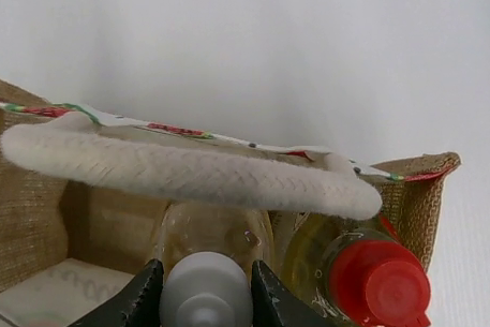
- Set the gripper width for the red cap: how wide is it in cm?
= 3
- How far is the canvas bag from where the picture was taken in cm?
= 22
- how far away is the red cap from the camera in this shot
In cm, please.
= 13
